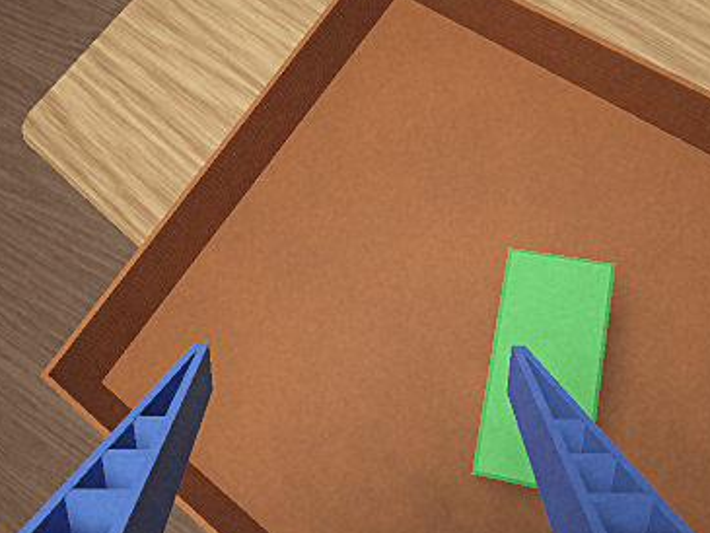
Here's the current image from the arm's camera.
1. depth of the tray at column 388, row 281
Depth: 29 centimetres.
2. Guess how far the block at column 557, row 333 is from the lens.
Approximately 22 centimetres.
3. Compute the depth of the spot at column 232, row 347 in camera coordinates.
Somewhere near 29 centimetres.
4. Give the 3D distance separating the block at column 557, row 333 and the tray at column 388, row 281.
Roughly 9 centimetres in a straight line.
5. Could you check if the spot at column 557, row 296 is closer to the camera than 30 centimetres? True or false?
True
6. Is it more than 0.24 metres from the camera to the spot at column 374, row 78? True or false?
True
